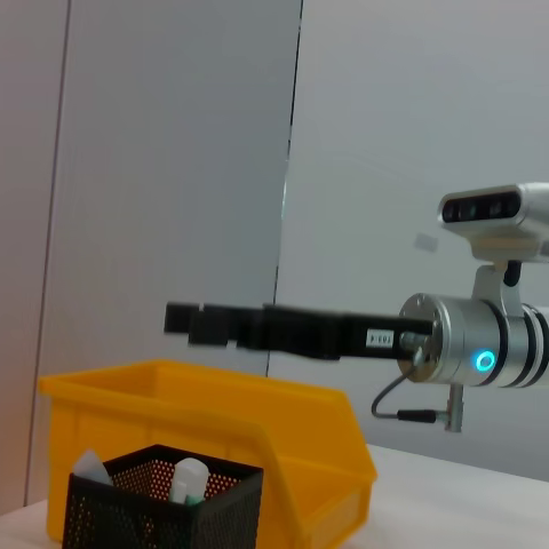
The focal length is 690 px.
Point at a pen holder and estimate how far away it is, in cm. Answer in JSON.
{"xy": [130, 514], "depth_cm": 32.6}
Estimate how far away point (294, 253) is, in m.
0.95
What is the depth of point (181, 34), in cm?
70.9
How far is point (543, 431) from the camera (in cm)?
91.4
